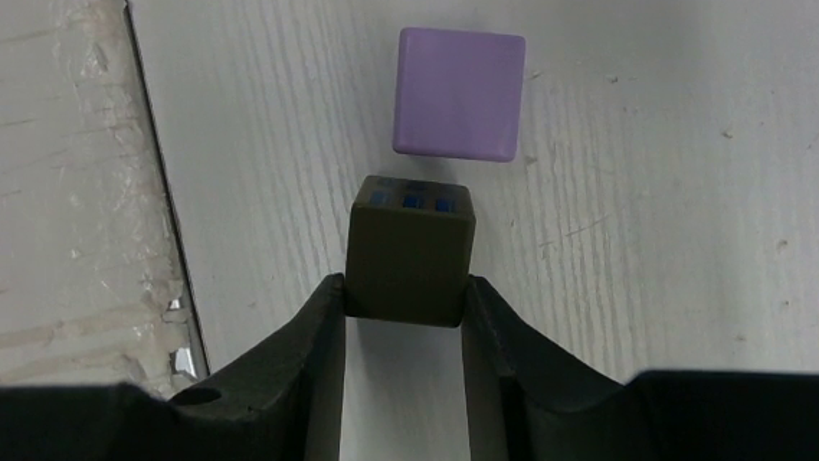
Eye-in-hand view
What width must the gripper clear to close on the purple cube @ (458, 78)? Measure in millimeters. 29
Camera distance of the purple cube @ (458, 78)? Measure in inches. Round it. 5
